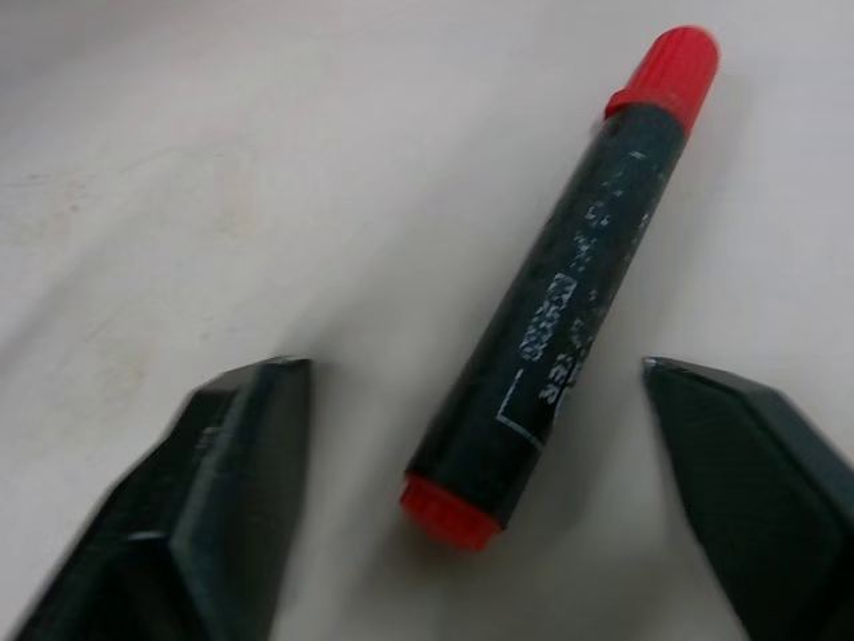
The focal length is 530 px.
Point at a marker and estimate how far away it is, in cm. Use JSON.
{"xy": [473, 464], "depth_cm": 7.7}
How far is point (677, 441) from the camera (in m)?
0.082
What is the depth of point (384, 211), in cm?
11.6
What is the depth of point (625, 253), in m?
0.094
